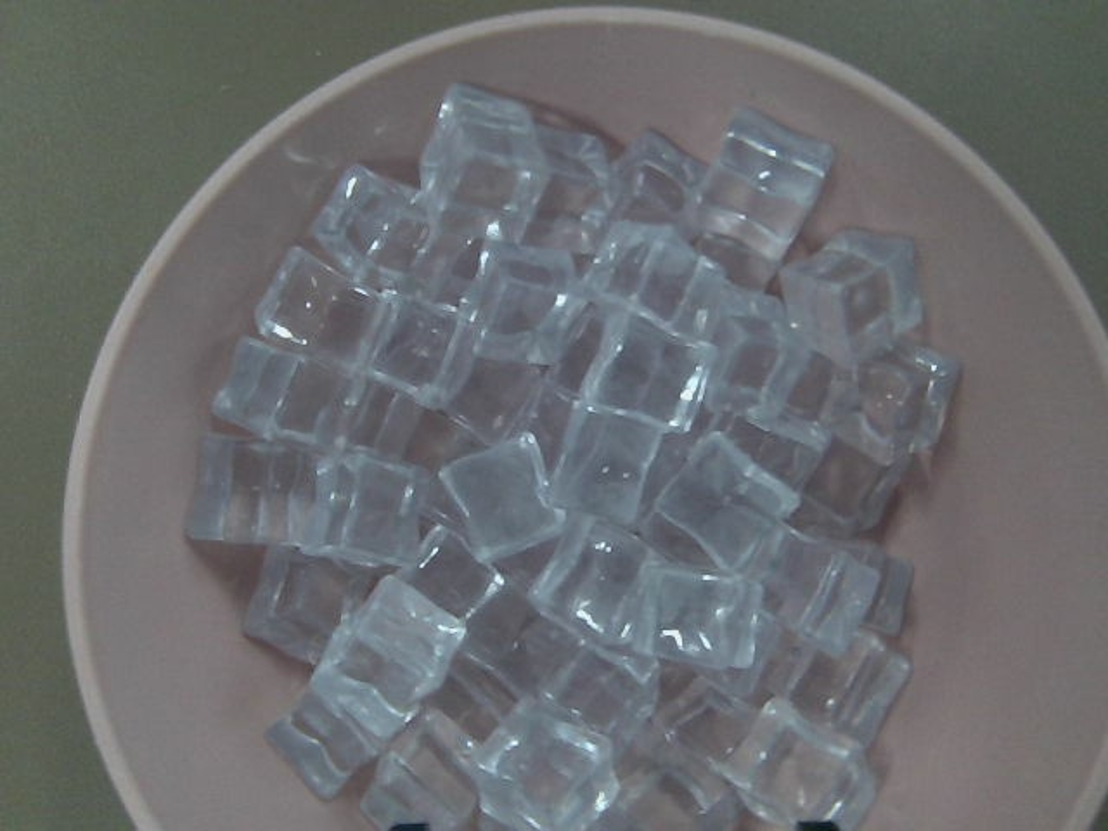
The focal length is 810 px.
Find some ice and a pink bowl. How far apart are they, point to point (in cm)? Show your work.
Ice: at (497, 483), depth ~ 18.3 cm
Pink bowl: at (994, 734), depth ~ 16.6 cm
Gap in the image plane ~ 11.5 cm
Depth gap = 18.3 - 16.6 = 1.7 cm
Total distance = sqrt(gap in the image plane**2 + depth gap**2) = sqrt(11.5**2 + 1.7**2) = 11.6 cm
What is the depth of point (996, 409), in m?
0.178
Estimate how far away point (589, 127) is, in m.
0.180
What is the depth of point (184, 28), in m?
0.264
